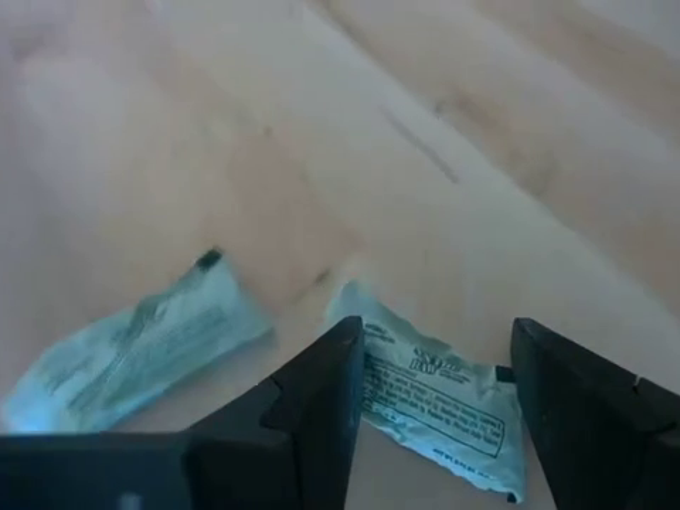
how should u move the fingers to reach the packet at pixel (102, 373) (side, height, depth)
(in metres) 0.075 left; 0.003 down; 0.011 back
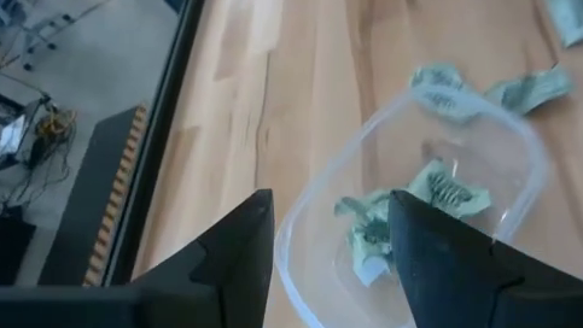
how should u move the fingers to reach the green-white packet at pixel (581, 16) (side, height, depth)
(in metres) 0.163 right; 0.045 up; 0.151 forward
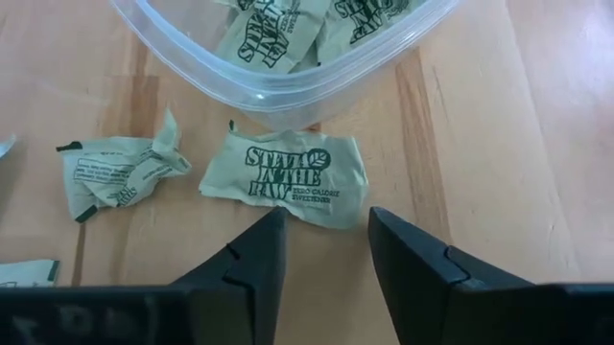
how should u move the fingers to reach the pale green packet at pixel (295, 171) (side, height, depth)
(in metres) 0.014 left; 0.017 up; 0.009 forward
